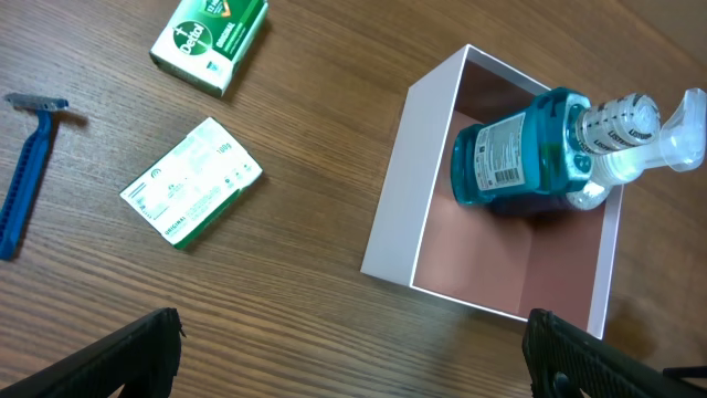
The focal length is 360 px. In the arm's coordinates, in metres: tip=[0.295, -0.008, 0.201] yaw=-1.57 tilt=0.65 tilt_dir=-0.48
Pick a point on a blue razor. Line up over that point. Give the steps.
Blue razor: pixel (45, 105)
Where the gripper would land: (266, 266)
Gap right in the picture ≈ -0.152 m
Gap up in the picture ≈ 0.112 m
Picture right, in the arm's axes = (cos(yaw), sin(yaw)) = (cos(-1.57), sin(-1.57)) = (0.001, -1.000)
Picture up, in the arm's axes = (-sin(yaw), cos(yaw)) = (1.000, 0.001)
Move = gap right × picture right + gap up × picture up = -0.152 × (0.001, -1.000) + 0.112 × (1.000, 0.001) = (0.112, 0.152) m
New position = tip + move = (0.295, -0.008) + (0.112, 0.152) = (0.407, 0.144) m
Distance to move = √(0.112² + 0.152²) = 0.189 m
Lined up already (within 0.02 m)? 0.189 ≥ 0.02, so no
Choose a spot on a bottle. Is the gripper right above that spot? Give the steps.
Bottle: pixel (519, 155)
Where the gripper would land: (266, 266)
Gap right in the picture ≈ 0.178 m
Gap up in the picture ≈ 0.088 m
Picture right, in the arm's axes = (cos(yaw), sin(yaw)) = (cos(-1.57), sin(-1.57)) = (0.001, -1.000)
Picture up, in the arm's axes = (-sin(yaw), cos(yaw)) = (1.000, 0.001)
Move = gap right × picture right + gap up × picture up = 0.178 × (0.001, -1.000) + 0.088 × (1.000, 0.001) = (0.088, -0.178) m
New position = tip + move = (0.295, -0.008) + (0.088, -0.178) = (0.383, -0.186) m
Distance to move = √(0.088² + (-0.178)²) = 0.199 m
Lined up (within 0.02 m)? 0.199 ≥ 0.02, so no
